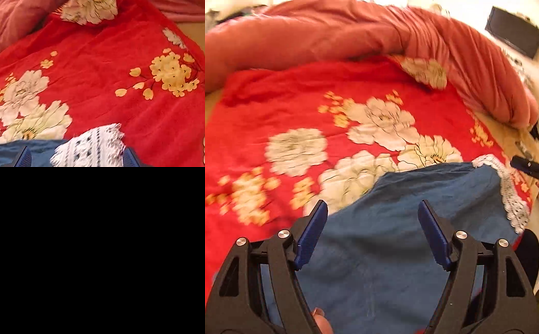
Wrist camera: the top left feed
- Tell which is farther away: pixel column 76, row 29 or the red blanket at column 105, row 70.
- Pixel column 76, row 29
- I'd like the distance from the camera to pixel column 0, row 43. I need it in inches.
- 20.5 in
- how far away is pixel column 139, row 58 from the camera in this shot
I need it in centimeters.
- 27.8 cm
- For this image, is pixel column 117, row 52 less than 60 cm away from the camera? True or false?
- True
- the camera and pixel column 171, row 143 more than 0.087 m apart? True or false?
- True
